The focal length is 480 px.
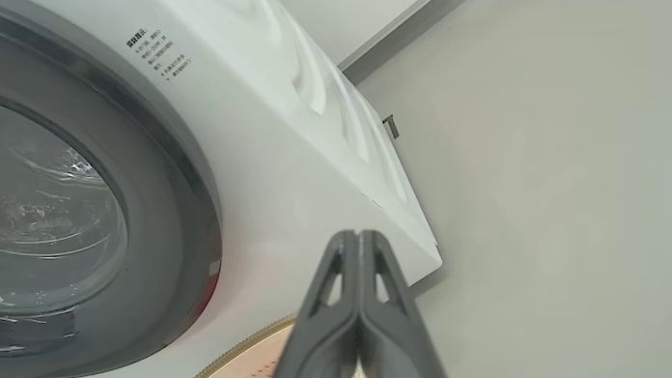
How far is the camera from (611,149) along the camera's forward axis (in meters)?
0.58

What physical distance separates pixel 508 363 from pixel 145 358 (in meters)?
0.42

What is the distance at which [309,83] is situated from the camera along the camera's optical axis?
0.59m

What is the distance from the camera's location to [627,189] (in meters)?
0.53

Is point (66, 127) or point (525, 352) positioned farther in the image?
point (525, 352)

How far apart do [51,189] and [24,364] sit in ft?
0.74

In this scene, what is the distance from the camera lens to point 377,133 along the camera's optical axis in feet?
2.61

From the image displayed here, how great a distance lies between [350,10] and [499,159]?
1.540 ft

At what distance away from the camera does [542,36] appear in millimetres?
804

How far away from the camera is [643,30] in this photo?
0.67 metres

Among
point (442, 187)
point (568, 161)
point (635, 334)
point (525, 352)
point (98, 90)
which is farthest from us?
point (442, 187)

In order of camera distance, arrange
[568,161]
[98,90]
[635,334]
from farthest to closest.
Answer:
[568,161] > [635,334] > [98,90]

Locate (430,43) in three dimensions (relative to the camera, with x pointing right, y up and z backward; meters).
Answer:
(0.198, 0.304, -1.029)

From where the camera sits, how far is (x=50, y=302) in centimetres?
54.3

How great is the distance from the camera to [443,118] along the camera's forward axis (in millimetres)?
842

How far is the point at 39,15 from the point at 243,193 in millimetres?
220

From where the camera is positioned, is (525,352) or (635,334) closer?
(635,334)

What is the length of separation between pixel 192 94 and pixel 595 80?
0.55 metres

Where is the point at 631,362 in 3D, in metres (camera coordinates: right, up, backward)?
(0.271, -0.157, -0.412)

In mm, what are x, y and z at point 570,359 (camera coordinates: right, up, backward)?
(232, -168, -449)

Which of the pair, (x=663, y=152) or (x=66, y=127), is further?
(x=663, y=152)

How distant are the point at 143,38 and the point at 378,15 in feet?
2.26

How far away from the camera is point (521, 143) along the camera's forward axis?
2.243 feet
